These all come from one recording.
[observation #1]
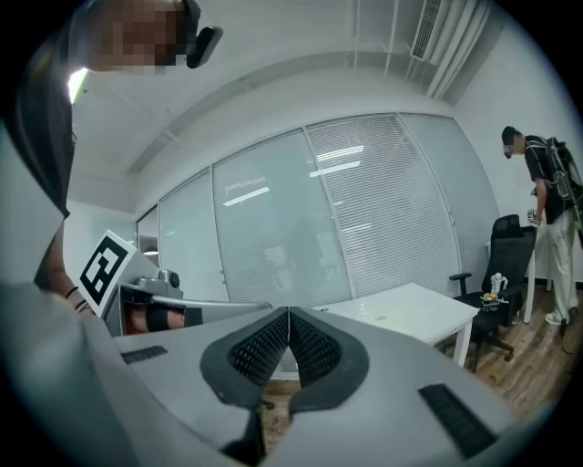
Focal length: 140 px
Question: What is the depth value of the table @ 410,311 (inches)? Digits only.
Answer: 19.6

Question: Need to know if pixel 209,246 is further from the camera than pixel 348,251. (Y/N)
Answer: Y

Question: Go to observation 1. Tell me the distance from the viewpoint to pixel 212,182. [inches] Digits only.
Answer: 49.8

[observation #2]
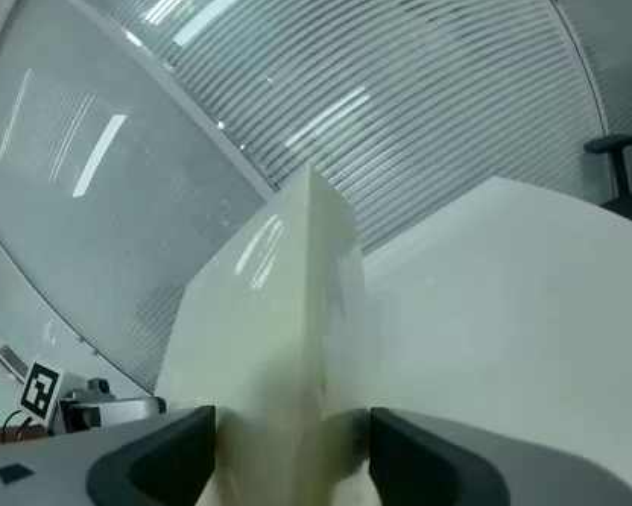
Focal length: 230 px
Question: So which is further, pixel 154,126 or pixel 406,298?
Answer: pixel 154,126

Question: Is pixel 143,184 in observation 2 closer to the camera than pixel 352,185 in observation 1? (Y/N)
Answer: Y

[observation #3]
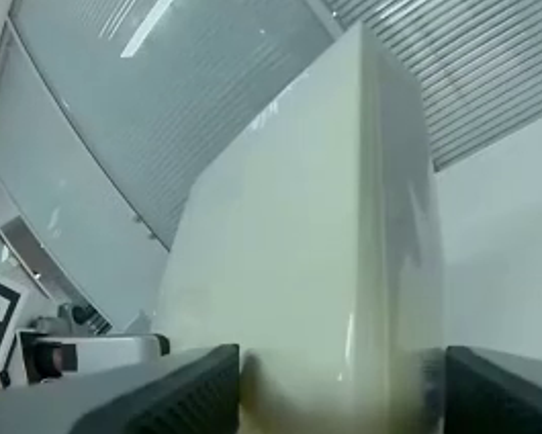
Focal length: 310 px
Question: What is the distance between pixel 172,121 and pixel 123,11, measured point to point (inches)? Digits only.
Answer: 15.7

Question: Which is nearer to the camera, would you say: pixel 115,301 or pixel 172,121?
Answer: pixel 172,121

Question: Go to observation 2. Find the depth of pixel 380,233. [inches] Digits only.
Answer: 22.3

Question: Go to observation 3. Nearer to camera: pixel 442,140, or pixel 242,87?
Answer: pixel 442,140

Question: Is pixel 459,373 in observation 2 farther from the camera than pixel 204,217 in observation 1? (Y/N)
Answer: N

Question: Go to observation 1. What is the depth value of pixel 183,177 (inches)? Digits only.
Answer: 53.9

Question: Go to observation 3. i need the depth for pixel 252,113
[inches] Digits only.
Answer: 33.6

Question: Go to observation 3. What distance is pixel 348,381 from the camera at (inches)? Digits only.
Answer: 3.2

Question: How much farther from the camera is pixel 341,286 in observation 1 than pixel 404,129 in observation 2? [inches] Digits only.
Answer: 18.7

